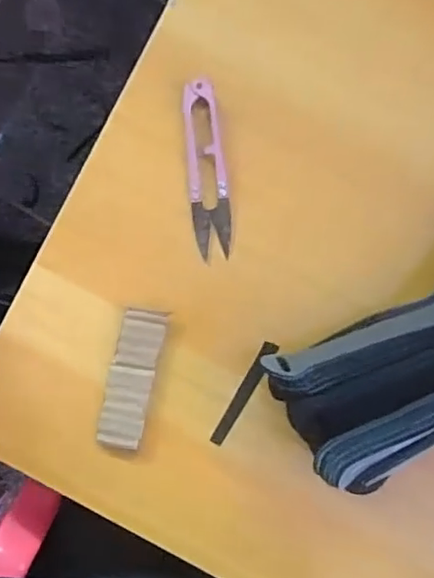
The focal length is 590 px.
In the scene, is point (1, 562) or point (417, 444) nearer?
point (417, 444)

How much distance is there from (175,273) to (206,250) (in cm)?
2.4

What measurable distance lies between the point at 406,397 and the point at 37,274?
0.226 meters

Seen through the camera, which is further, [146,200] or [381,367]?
[146,200]

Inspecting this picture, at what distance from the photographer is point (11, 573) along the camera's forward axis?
379mm

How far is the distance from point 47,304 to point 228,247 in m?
0.119

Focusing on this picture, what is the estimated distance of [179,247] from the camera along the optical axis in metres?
0.374

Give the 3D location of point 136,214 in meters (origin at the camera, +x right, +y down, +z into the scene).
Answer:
(-0.052, -0.045, 0.373)

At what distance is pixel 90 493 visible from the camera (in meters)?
0.355

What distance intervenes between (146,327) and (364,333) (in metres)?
0.126

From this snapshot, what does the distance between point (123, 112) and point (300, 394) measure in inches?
7.82

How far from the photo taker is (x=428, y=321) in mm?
324

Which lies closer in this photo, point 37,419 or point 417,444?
point 417,444

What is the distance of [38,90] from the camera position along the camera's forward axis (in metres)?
0.842

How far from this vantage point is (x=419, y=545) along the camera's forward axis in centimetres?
43.3

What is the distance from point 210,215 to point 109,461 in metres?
0.167

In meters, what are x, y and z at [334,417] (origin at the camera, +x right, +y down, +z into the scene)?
(0.061, 0.070, 0.321)

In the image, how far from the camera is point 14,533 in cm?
39.4

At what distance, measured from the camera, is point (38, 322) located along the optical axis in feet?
1.190

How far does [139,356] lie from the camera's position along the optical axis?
362mm

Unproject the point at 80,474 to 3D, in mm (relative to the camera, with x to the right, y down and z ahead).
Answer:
(-87, 119, 355)
